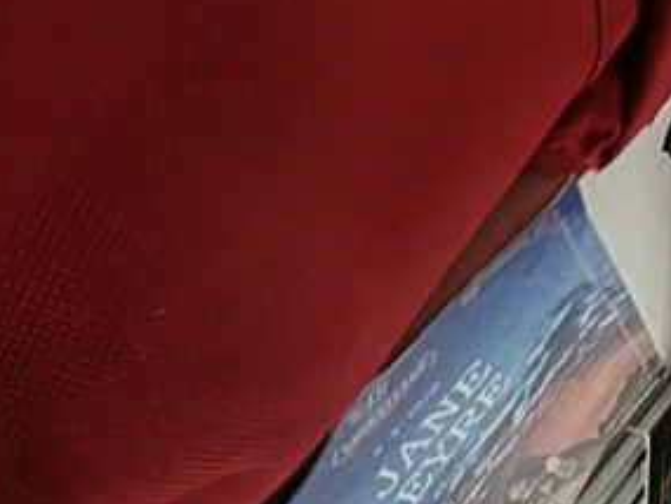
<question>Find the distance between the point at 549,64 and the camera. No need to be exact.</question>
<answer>approximately 140 mm</answer>
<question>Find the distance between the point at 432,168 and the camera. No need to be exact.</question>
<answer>approximately 124 mm</answer>
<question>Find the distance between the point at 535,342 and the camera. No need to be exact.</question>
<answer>approximately 241 mm</answer>
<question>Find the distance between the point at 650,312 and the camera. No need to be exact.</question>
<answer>approximately 498 mm</answer>
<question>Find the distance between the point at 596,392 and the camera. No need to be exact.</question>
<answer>approximately 307 mm</answer>
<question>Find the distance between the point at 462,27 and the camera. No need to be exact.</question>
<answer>approximately 122 mm</answer>
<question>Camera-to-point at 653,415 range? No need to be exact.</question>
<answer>approximately 498 mm</answer>
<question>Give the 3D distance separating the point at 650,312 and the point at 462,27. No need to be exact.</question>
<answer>approximately 427 mm</answer>
